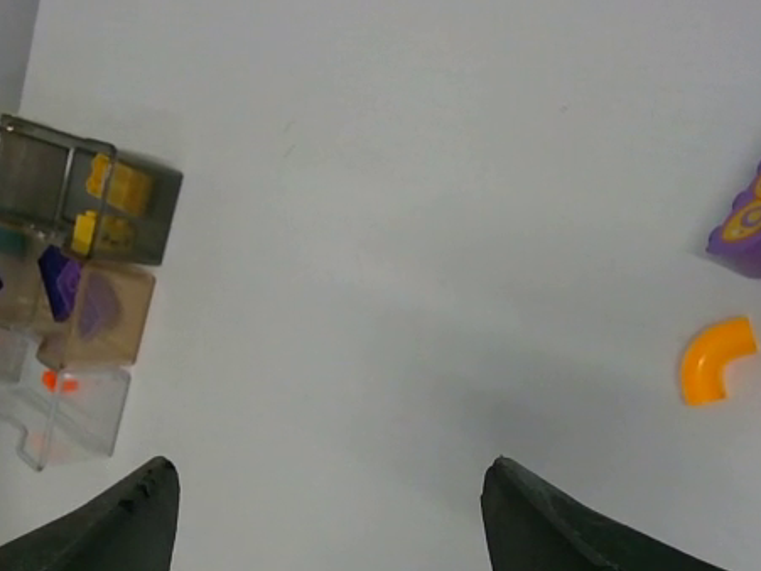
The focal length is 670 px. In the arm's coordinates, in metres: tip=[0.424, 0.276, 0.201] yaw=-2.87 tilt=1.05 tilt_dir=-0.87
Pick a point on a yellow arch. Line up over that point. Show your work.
Yellow arch: at (726, 340)
Spot straight below the gripper: (591, 440)
Offset right in the picture ≈ 0.060 m
Offset up in the picture ≈ 0.044 m
Picture right, in the arm's axes = (cos(yaw), sin(yaw)) = (cos(-2.87), sin(-2.87)) = (-0.963, -0.268)
Picture up, in the arm's axes = (-sin(yaw), cos(yaw)) = (0.268, -0.963)
Move = offset right × picture right + offset up × picture up = 0.060 × (-0.963, -0.268) + 0.044 × (0.268, -0.963) = (-0.046, -0.058) m
New position = tip + move = (0.424, 0.276) + (-0.046, -0.058) = (0.378, 0.218) m
Distance to move = √((-0.046)² + (-0.058)²) = 0.074 m
Lined up to begin with (within 0.02 m)? 0.074 ≥ 0.02, so no
